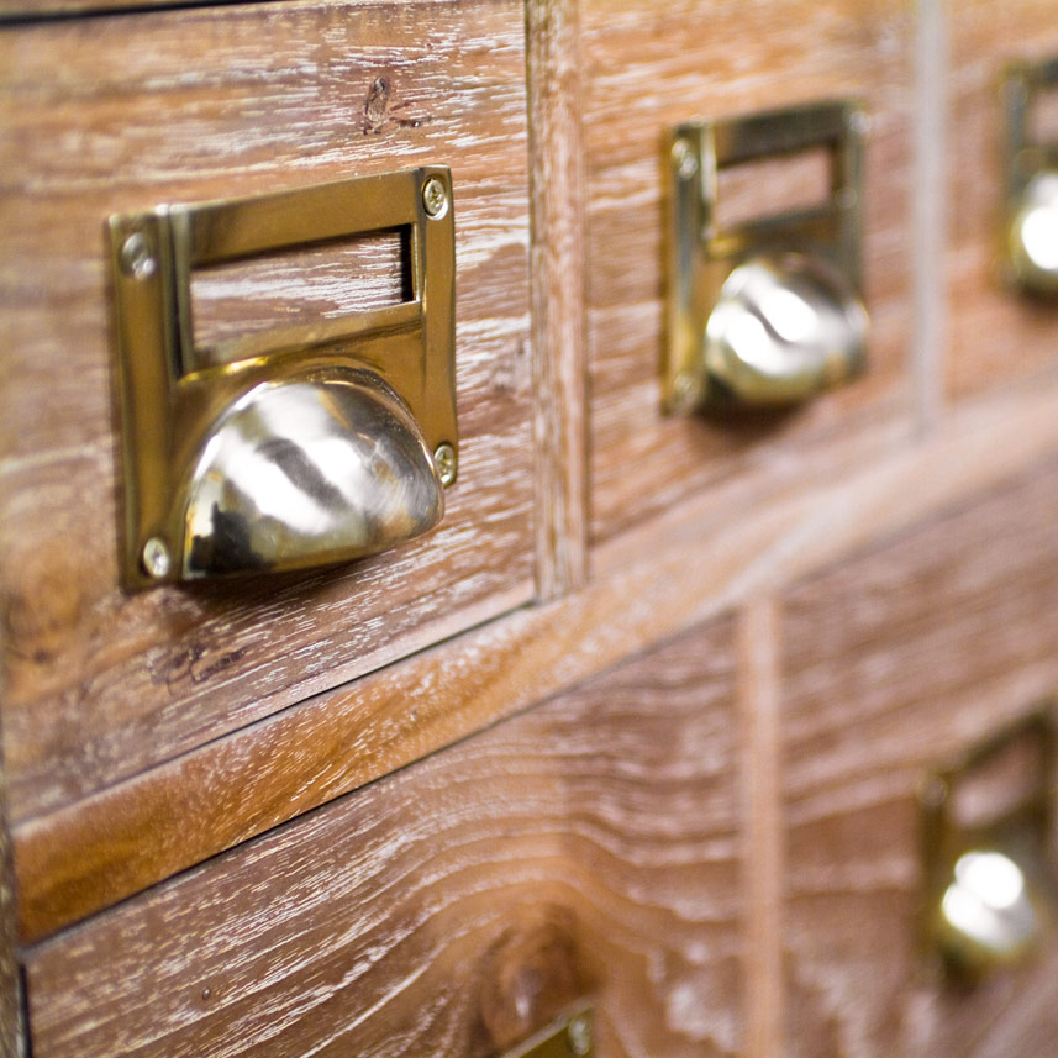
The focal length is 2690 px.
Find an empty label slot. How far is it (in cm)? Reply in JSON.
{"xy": [296, 288], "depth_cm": 53.1}
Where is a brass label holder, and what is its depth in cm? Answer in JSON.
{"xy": [277, 356], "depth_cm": 52.5}
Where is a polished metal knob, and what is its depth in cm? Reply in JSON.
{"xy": [309, 479], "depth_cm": 51.2}
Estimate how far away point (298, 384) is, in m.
0.52
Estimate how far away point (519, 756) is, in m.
0.62
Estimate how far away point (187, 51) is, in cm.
50.0
